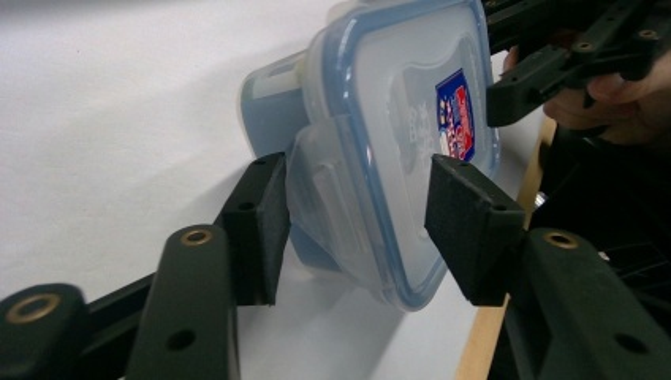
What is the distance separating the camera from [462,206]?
0.087 m

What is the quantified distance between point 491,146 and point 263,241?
0.145 meters

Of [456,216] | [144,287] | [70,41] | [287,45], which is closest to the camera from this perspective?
[144,287]

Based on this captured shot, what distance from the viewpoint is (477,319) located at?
0.174 metres

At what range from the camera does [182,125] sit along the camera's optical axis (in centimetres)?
14.3

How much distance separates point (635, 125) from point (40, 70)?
32.0 centimetres

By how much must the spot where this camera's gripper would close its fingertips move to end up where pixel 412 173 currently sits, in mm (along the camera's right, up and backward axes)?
(16, 8, -3)

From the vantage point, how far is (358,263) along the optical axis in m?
0.104

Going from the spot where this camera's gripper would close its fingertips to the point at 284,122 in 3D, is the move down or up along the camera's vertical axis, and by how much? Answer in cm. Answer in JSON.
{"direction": "up", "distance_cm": 2.3}

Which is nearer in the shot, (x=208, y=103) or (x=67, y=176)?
(x=67, y=176)

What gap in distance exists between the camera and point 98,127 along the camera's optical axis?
12.6 centimetres

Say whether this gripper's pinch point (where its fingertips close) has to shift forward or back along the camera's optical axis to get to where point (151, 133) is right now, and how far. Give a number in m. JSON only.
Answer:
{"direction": "forward", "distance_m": 0.023}

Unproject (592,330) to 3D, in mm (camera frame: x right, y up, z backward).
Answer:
(38, -21, -51)

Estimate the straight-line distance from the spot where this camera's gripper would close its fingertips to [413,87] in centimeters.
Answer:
4.0

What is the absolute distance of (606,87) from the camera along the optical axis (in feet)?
0.562

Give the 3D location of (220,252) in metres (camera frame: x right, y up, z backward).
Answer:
(-0.023, -0.012, -0.068)

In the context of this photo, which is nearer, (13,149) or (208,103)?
(13,149)

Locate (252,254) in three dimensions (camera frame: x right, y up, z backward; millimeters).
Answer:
(-19, -15, -79)

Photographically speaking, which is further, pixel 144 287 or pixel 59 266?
pixel 59 266

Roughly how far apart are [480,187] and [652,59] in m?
0.135

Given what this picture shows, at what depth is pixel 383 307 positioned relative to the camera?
0.491ft

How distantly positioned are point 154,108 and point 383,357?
0.138m

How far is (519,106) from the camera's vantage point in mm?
157

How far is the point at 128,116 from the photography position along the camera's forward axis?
5.25 inches

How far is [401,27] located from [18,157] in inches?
5.05

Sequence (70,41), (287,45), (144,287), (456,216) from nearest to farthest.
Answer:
(144,287) → (456,216) → (70,41) → (287,45)
